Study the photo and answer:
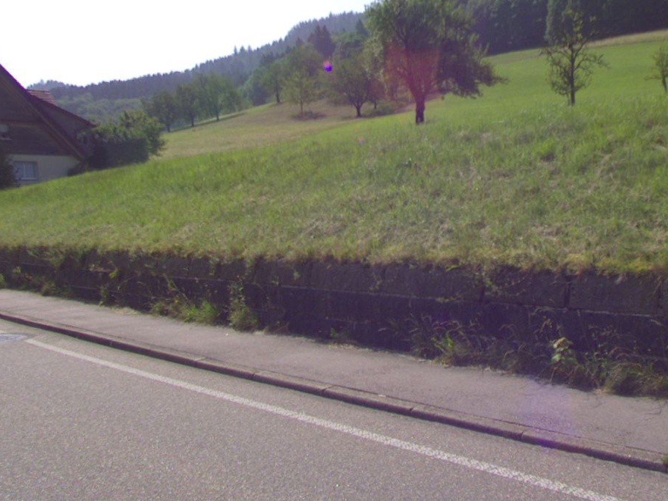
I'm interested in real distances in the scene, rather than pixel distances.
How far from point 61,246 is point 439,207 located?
8860mm

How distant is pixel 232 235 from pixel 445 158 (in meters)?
3.22

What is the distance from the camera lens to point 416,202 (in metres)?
8.83

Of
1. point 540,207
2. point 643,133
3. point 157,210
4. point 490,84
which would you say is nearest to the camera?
point 540,207

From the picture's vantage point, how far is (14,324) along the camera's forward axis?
1170 cm

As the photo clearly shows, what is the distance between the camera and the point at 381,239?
830cm

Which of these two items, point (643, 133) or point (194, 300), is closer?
point (643, 133)

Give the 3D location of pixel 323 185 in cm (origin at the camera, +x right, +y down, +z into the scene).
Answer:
(-15, -93, 1088)

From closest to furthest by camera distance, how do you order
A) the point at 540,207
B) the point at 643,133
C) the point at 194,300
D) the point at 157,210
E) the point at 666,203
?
the point at 666,203
the point at 540,207
the point at 643,133
the point at 194,300
the point at 157,210

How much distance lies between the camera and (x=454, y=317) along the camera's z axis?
7.19m

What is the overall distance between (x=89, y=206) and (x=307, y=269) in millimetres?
9479

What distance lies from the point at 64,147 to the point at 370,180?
2023 inches

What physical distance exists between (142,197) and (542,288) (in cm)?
1033

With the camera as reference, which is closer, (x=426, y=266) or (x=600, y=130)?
(x=426, y=266)

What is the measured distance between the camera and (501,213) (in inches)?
301

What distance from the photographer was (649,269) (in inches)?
229

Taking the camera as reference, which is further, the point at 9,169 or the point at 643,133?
the point at 9,169

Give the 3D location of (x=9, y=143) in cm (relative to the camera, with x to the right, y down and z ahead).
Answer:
(-2315, -751, 5409)

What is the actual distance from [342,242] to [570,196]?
2.71 m

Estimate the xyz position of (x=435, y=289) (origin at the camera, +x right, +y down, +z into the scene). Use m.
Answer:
(1.04, 0.38, 7.37)

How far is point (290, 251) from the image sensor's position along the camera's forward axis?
9117 mm

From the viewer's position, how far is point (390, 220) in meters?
8.57

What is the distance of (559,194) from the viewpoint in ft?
24.9
